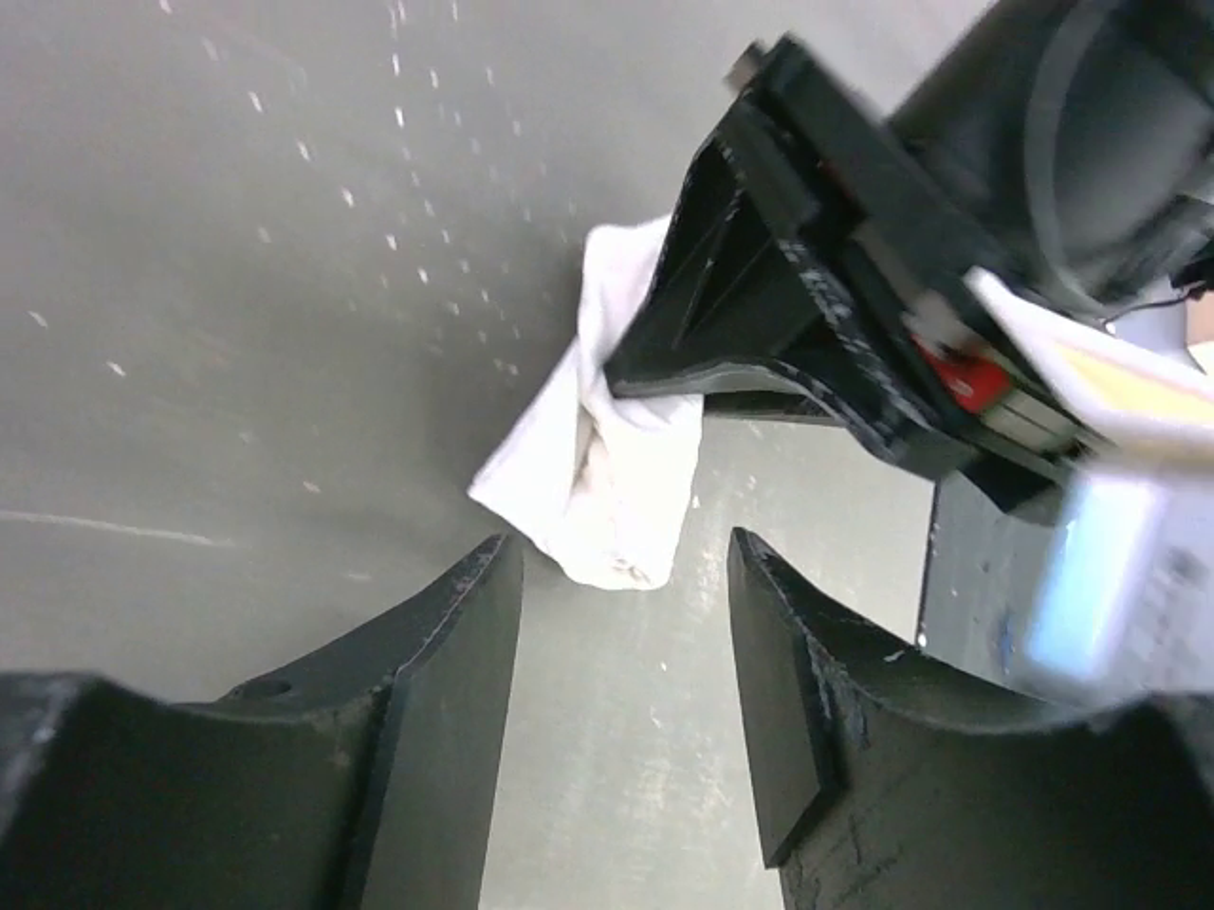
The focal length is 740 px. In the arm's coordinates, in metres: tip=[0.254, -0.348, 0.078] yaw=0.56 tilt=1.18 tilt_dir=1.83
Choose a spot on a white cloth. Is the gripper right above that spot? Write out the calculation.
White cloth: at (592, 473)
Spot straight below the gripper: (484, 568)
Offset right in the image ≈ 0.027 m
Offset up in the image ≈ 0.028 m
Image right, in the arm's axes = (cos(yaw), sin(yaw)) = (cos(0.56), sin(0.56)) = (0.847, 0.531)
Image up, in the arm's axes = (-sin(yaw), cos(yaw)) = (-0.531, 0.847)
Move = offset right * image right + offset up * image up = 0.027 * (0.847, 0.531) + 0.028 * (-0.531, 0.847) = (0.008, 0.038) m
New position = tip + move = (0.254, -0.348) + (0.008, 0.038) = (0.262, -0.310) m
Distance to move = sqrt(0.008^2 + 0.038^2) = 0.039 m
Lined up (within 0.02 m)? 0.039 >= 0.02, so no
